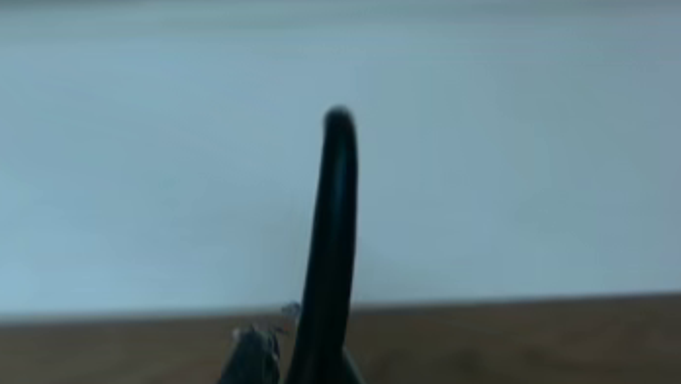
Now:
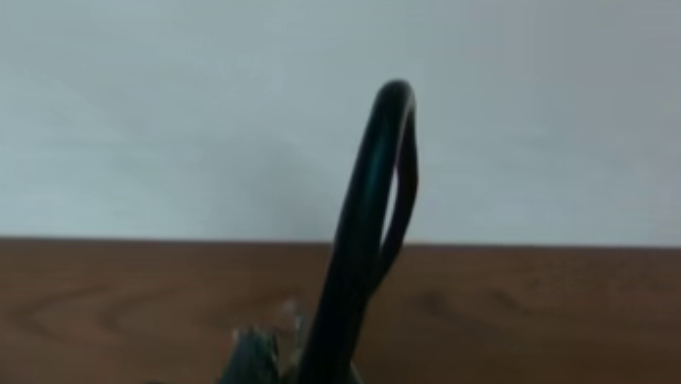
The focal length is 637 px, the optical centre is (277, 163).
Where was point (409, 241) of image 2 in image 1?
[438, 301]
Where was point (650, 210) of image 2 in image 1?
[678, 255]
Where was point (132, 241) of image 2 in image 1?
[161, 316]
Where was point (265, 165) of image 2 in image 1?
[287, 233]
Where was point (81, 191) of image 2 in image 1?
[110, 268]
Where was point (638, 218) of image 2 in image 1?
[667, 264]
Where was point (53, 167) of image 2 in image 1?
[83, 247]
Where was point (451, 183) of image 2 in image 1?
[472, 240]
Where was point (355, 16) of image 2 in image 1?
[364, 86]
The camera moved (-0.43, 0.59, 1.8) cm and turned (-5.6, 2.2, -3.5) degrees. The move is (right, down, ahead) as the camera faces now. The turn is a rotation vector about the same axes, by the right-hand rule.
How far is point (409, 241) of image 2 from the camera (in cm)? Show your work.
In image 1: (438, 301)
Lens distortion: small
Without the rotation = (438, 301) rotated by (5.6, -2.2, 3.5) degrees = (403, 245)
Parallax in x = 403 - 409 = -6 px, too small to triangulate
Estimated depth ≈ 73.8 cm
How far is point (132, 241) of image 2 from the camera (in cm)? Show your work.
In image 1: (161, 316)
Lens distortion: small
Without the rotation = (161, 316) rotated by (5.6, -2.2, 3.5) degrees = (131, 244)
Parallax in y = 244 - 241 = 3 px, too small to triangulate
Estimated depth ≈ 73.0 cm
